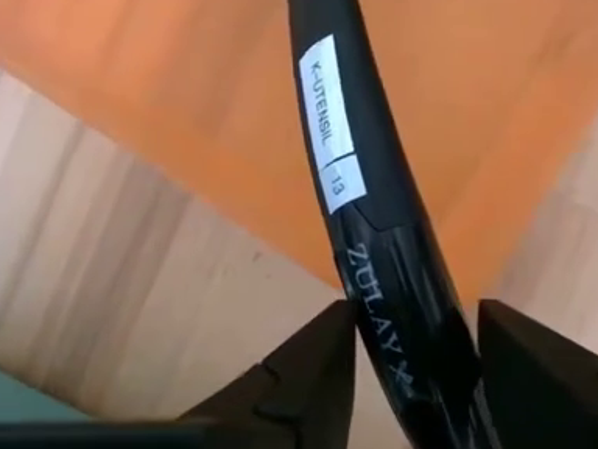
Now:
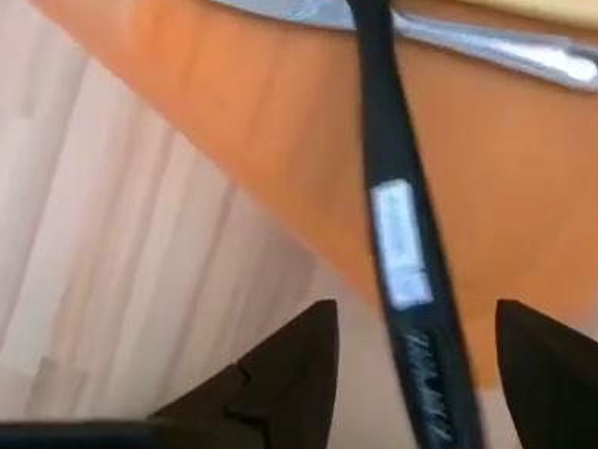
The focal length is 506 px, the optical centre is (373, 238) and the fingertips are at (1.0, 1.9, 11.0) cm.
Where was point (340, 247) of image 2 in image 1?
[222, 180]
